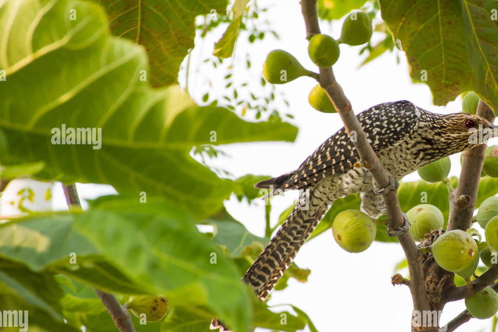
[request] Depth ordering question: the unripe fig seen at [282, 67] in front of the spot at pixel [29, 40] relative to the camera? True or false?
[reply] false
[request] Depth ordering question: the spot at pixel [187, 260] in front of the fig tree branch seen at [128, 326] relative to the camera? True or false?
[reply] true
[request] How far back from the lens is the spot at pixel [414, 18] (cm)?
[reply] 111.2 centimeters
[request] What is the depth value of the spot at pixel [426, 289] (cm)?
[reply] 118.2 centimeters
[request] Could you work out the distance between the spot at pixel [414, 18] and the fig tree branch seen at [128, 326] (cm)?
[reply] 54.7 centimeters
